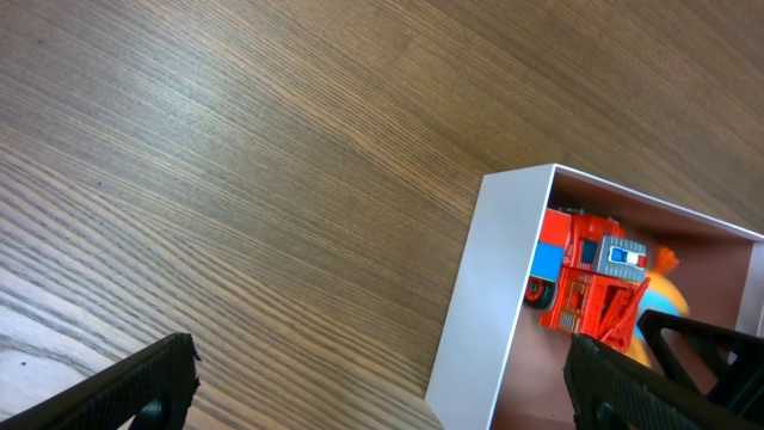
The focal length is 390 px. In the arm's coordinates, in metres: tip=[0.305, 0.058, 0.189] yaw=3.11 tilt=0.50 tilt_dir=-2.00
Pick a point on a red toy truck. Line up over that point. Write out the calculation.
Red toy truck: pixel (587, 281)
Going straight down, the gripper lands at: (325, 259)
Gap right in the picture ~ 0.171 m
Gap up in the picture ~ -0.009 m
Picture right, in the arm's axes = (cos(yaw), sin(yaw)) = (cos(3.11), sin(3.11)) = (-1.000, 0.032)
Picture up, in the arm's axes = (-sin(yaw), cos(yaw)) = (-0.032, -1.000)
Move = gap right * picture right + gap up * picture up = 0.171 * (-1.000, 0.032) + (-0.009) * (-0.032, -1.000) = (-0.171, 0.014) m
Target = tip + move = (0.305, 0.058) + (-0.171, 0.014) = (0.134, 0.072) m
Distance to move = sqrt((-0.171)**2 + 0.014**2) = 0.172 m
Already lined up (within 0.02 m)? 0.172 >= 0.02, so no
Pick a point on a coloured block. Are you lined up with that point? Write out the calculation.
Coloured block: pixel (547, 257)
Going straight down, the gripper lands at: (325, 259)
Gap right in the picture ~ 0.149 m
Gap up in the picture ~ 0.007 m
Picture right, in the arm's axes = (cos(yaw), sin(yaw)) = (cos(3.11), sin(3.11)) = (-1.000, 0.032)
Picture up, in the arm's axes = (-sin(yaw), cos(yaw)) = (-0.032, -1.000)
Move = gap right * picture right + gap up * picture up = 0.149 * (-1.000, 0.032) + 0.007 * (-0.032, -1.000) = (-0.149, -0.002) m
Target = tip + move = (0.305, 0.058) + (-0.149, -0.002) = (0.156, 0.056) m
Distance to move = sqrt((-0.149)**2 + (-0.002)**2) = 0.149 m
Lined up (within 0.02 m)? 0.149 >= 0.02, so no
